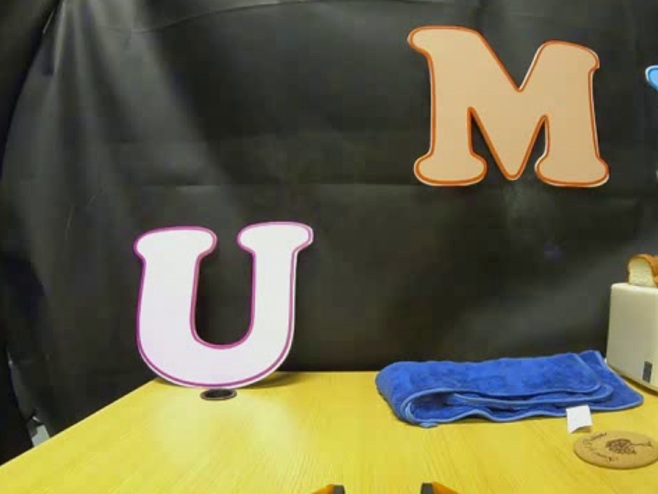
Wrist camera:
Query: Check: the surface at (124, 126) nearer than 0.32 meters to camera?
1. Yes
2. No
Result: 2.
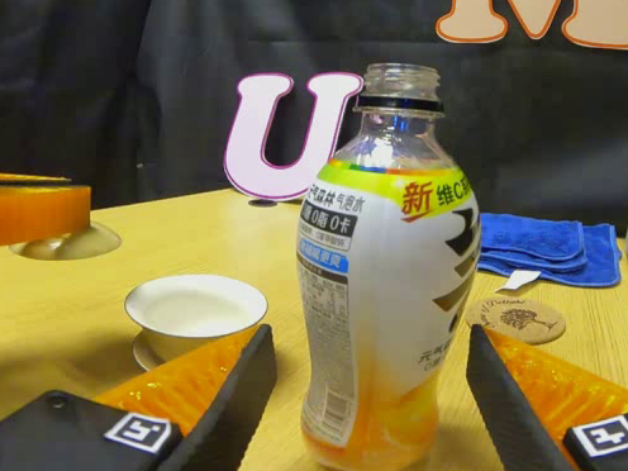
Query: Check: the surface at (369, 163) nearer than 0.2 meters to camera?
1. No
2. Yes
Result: 2.
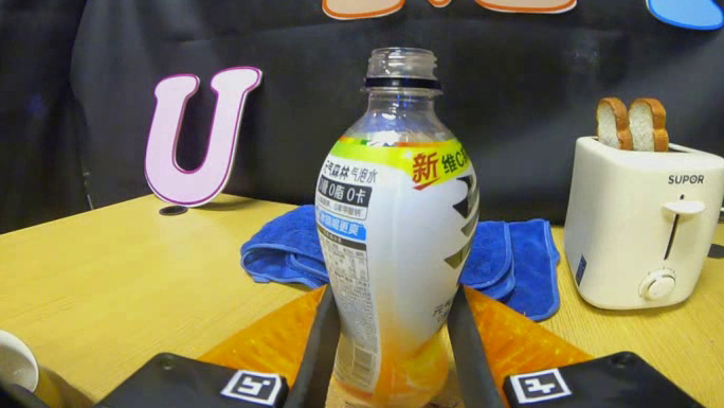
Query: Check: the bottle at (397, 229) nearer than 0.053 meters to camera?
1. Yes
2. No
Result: 2.
